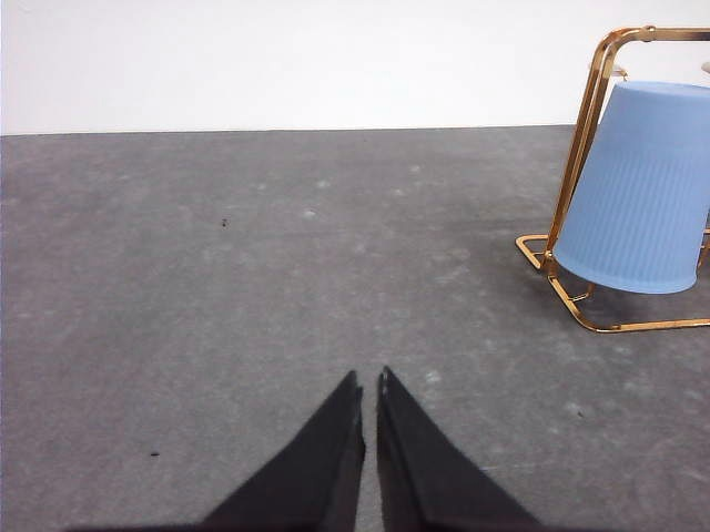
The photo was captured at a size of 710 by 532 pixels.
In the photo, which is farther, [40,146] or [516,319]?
[40,146]

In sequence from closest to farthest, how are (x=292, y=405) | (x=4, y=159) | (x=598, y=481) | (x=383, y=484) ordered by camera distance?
(x=383, y=484), (x=598, y=481), (x=292, y=405), (x=4, y=159)

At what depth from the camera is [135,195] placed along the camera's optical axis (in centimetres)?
50.3

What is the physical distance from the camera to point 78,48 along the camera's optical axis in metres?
0.623

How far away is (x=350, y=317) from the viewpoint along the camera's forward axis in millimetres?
342

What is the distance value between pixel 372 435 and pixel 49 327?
222 millimetres

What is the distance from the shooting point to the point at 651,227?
284 mm

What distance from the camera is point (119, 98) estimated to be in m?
0.658

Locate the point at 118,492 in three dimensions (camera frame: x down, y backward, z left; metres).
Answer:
(0.102, -0.227, 0.113)

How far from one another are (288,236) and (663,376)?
0.294 metres

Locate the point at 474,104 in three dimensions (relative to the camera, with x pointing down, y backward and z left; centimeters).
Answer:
(-22.5, -70.8, -14.7)

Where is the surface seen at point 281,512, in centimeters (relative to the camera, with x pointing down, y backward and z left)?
(3.5, -7.1, 1.2)

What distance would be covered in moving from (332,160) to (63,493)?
453 millimetres

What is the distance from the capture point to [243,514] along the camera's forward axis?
70 millimetres

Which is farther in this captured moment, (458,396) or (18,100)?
(18,100)

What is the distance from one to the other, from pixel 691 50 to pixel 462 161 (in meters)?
0.377

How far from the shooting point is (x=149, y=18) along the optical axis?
2.019 feet

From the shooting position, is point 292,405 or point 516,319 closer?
point 292,405

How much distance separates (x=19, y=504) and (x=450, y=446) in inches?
8.89

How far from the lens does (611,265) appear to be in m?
0.299

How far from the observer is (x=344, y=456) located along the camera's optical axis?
0.086m

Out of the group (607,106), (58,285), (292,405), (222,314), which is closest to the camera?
(292,405)

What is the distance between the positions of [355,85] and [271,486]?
663mm
